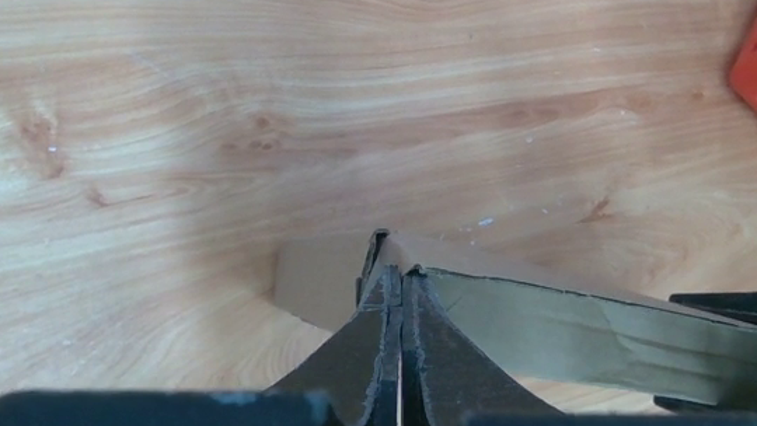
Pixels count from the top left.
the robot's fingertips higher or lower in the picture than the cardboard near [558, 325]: higher
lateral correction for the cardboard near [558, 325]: right: 0.04 meters
